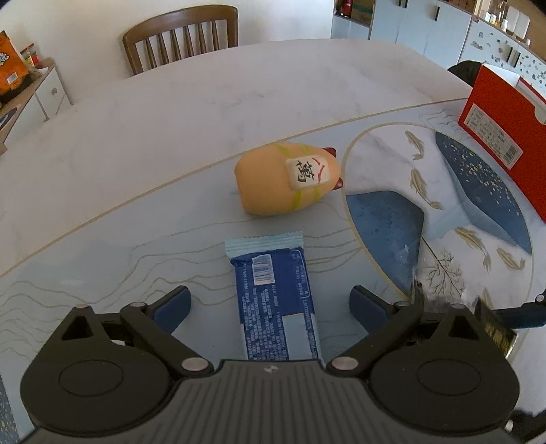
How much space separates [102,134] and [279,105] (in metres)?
0.222

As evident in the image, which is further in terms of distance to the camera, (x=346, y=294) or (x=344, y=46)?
(x=344, y=46)

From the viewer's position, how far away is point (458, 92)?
35.8 cm

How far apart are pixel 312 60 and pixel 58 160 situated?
1.339ft

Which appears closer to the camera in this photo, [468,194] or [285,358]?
[285,358]

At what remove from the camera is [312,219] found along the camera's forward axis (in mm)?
188

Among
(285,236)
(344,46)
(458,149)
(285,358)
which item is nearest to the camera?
(285,358)

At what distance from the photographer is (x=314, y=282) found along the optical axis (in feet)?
0.530

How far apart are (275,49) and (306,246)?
1.299ft

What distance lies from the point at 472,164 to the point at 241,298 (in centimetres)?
30.3

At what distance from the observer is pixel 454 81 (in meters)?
0.392

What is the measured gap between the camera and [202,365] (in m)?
0.060

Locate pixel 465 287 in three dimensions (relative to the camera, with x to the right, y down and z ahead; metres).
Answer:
(0.152, 0.045, 0.156)

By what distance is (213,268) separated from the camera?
0.544 ft

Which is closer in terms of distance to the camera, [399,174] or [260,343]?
[260,343]

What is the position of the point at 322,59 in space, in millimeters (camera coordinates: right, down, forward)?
(85, -287, 361)

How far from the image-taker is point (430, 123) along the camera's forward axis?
0.273 m

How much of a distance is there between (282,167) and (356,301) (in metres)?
0.088

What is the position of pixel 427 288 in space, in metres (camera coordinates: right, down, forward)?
(0.112, 0.042, 0.158)

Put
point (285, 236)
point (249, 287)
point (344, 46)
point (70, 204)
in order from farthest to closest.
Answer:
point (344, 46), point (70, 204), point (285, 236), point (249, 287)

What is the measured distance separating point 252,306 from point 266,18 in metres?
1.204

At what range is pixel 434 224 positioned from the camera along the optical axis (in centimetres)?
18.7

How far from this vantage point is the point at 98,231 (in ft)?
0.589
